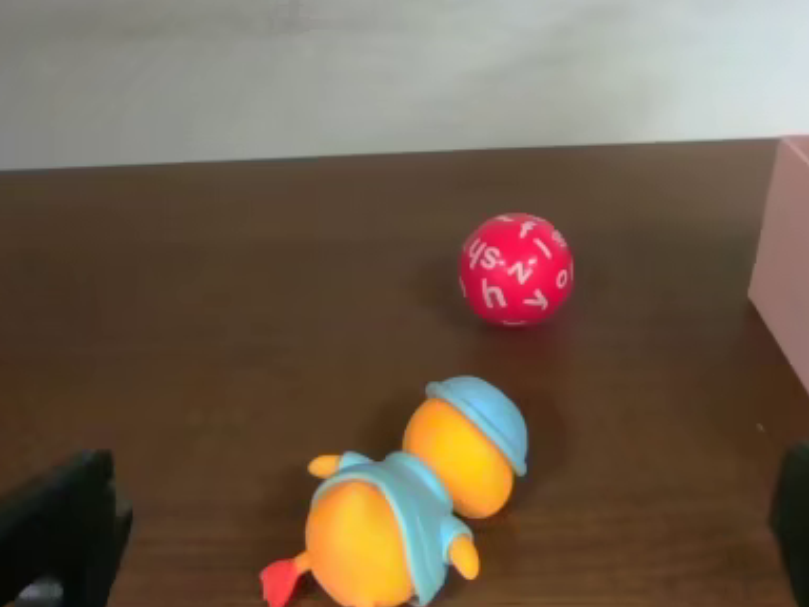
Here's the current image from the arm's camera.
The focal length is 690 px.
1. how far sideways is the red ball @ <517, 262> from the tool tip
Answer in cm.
Right by 3.4 centimeters
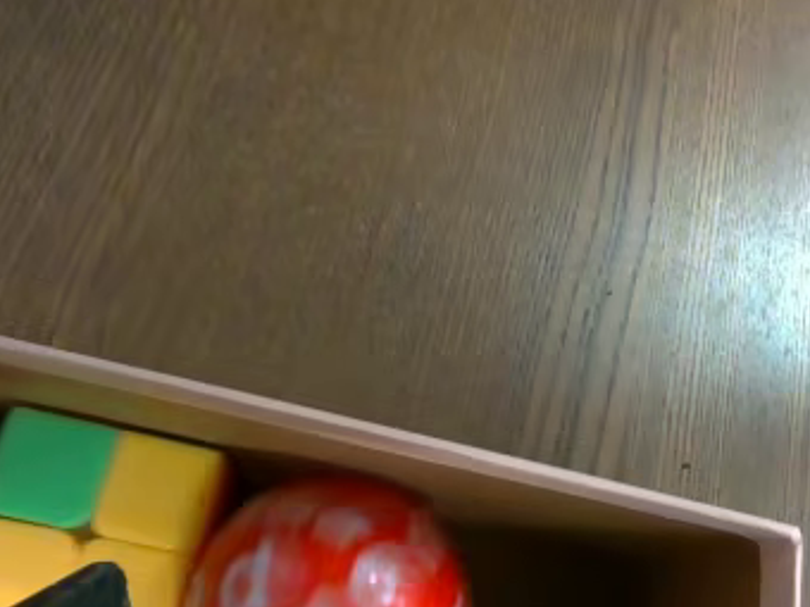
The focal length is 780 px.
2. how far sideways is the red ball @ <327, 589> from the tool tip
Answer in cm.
Left by 3.8 centimeters
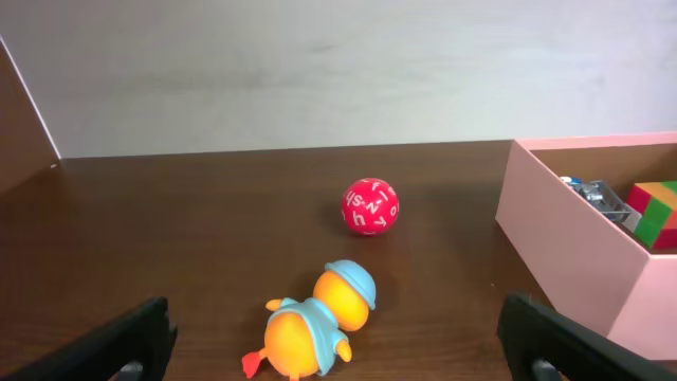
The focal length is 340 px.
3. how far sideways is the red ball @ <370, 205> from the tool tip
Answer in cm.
Right by 3.4 centimeters
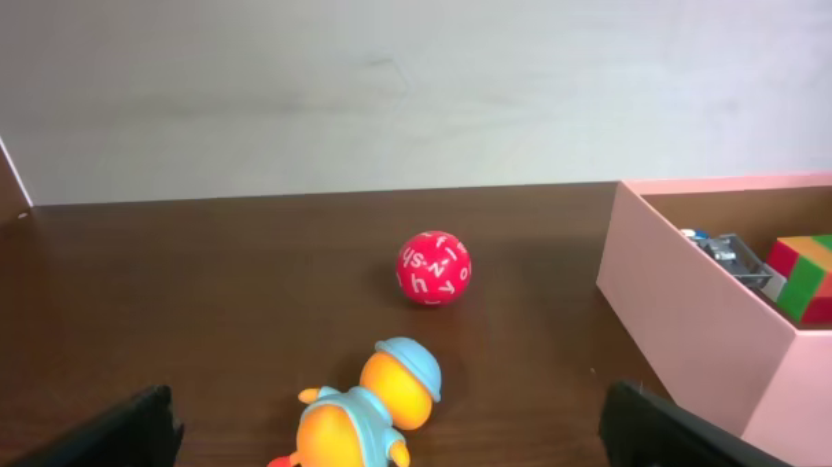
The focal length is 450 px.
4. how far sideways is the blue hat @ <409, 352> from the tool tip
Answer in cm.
Right by 1.1 centimeters
